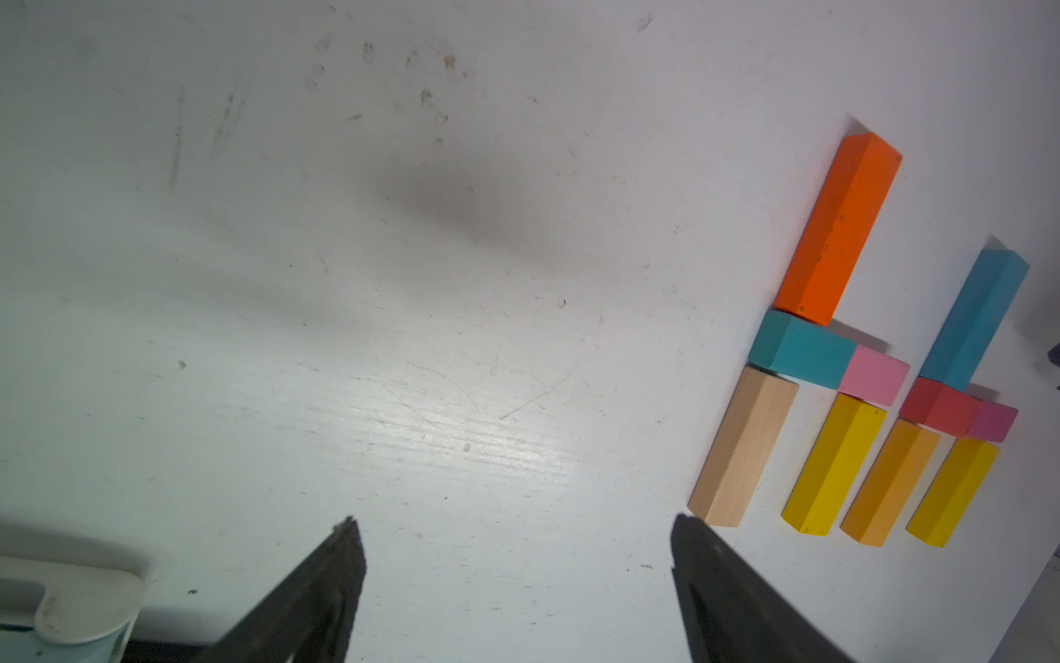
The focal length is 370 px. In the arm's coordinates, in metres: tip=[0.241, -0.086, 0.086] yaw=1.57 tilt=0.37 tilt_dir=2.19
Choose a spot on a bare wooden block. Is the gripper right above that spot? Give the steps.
Bare wooden block: at (763, 396)
Going straight down, the gripper lands at: (474, 402)
Offset right in the image ≈ 0.154 m
Offset up in the image ≈ -0.013 m
Image right, in the arm's axes = (cos(yaw), sin(yaw)) = (cos(1.57), sin(1.57)) = (0.001, 1.000)
Image up, in the arm's axes = (-sin(yaw), cos(yaw)) = (-1.000, 0.001)
Move = offset right × image right + offset up × image up = 0.154 × (0.001, 1.000) + (-0.013) × (-1.000, 0.001) = (0.013, 0.154) m
Goal = tip + move = (0.241, -0.086) + (0.013, 0.154) = (0.254, 0.068) m
Distance to move = √(0.013² + 0.154²) = 0.155 m
Lined up (within 0.02 m)? 0.155 ≥ 0.02, so no
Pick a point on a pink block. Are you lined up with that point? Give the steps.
Pink block: at (874, 378)
Going straight down, the gripper lands at: (474, 402)
Offset right in the image ≈ 0.241 m
Offset up in the image ≈ -0.013 m (as if seen from straight overhead; perspective puts the point's pixel above the landing spot)
Image right, in the arm's axes = (cos(yaw), sin(yaw)) = (cos(1.57), sin(1.57)) = (0.001, 1.000)
Image up, in the arm's axes = (-sin(yaw), cos(yaw)) = (-1.000, 0.001)
Move = offset right × image right + offset up × image up = 0.241 × (0.001, 1.000) + (-0.013) × (-1.000, 0.001) = (0.013, 0.241) m
Goal = tip + move = (0.241, -0.086) + (0.013, 0.241) = (0.254, 0.155) m
Distance to move = √(0.013² + 0.241²) = 0.241 m
Lined up (within 0.02 m)? 0.241 ≥ 0.02, so no
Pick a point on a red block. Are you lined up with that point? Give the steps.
Red block: at (936, 406)
Going straight down, the gripper lands at: (474, 402)
Offset right in the image ≈ 0.315 m
Offset up in the image ≈ -0.042 m
Image right, in the arm's axes = (cos(yaw), sin(yaw)) = (cos(1.57), sin(1.57)) = (0.001, 1.000)
Image up, in the arm's axes = (-sin(yaw), cos(yaw)) = (-1.000, 0.001)
Move = offset right × image right + offset up × image up = 0.315 × (0.001, 1.000) + (-0.042) × (-1.000, 0.001) = (0.042, 0.315) m
Goal = tip + move = (0.241, -0.086) + (0.042, 0.315) = (0.283, 0.229) m
Distance to move = √(0.042² + 0.315²) = 0.318 m
Lined up (within 0.02 m)? 0.318 ≥ 0.02, so no
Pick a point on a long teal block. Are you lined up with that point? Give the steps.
Long teal block: at (796, 348)
Going straight down, the gripper lands at: (474, 402)
Offset right in the image ≈ 0.170 m
Offset up in the image ≈ 0.012 m
Image right, in the arm's axes = (cos(yaw), sin(yaw)) = (cos(1.57), sin(1.57)) = (0.001, 1.000)
Image up, in the arm's axes = (-sin(yaw), cos(yaw)) = (-1.000, 0.001)
Move = offset right × image right + offset up × image up = 0.170 × (0.001, 1.000) + 0.012 × (-1.000, 0.001) = (-0.012, 0.170) m
Goal = tip + move = (0.241, -0.086) + (-0.012, 0.170) = (0.229, 0.084) m
Distance to move = √((-0.012)² + 0.170²) = 0.170 m
Lined up (within 0.02 m)? 0.170 ≥ 0.02, so no
